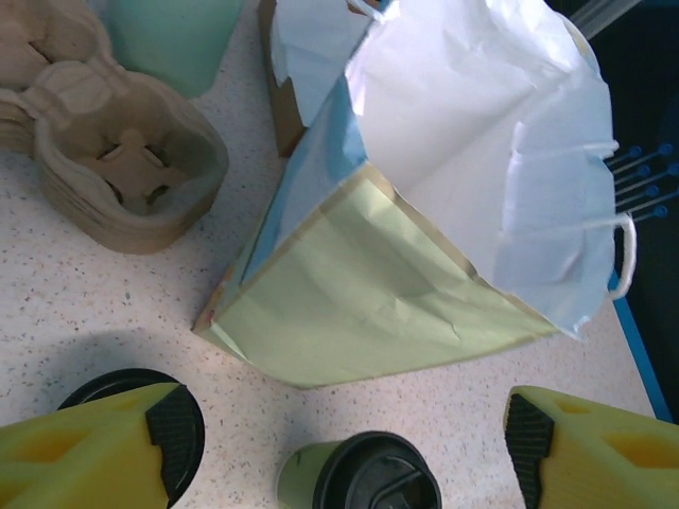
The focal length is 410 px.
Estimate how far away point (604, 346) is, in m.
0.62
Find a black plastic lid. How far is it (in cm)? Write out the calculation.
Position in the image: (376, 471)
Opposite edges: (321, 470), (429, 470)
Span in the image = 429 - 321 = 108 px
Physical span ~ 6.9 cm
Depth = focal length * physical span / span in the image = 410 * 6.9 / 108 = 26.2 cm
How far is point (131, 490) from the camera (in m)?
0.07
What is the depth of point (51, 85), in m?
0.25
